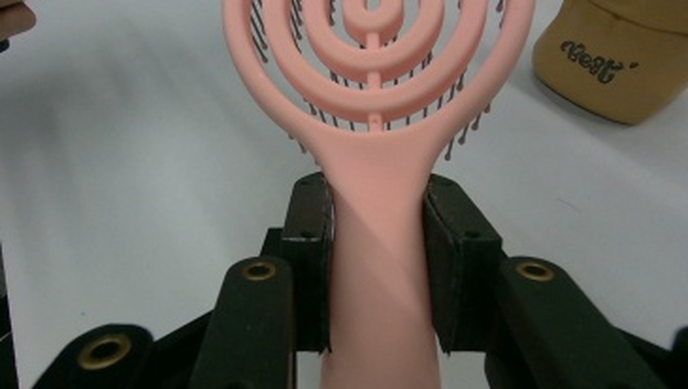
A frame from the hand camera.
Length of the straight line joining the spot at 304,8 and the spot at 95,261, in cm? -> 18.1cm
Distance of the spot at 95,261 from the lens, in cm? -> 20.4cm
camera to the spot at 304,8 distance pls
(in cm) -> 8.5cm
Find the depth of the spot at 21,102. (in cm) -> 28.3cm
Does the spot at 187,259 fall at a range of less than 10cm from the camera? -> no
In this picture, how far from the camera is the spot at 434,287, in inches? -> 3.0in
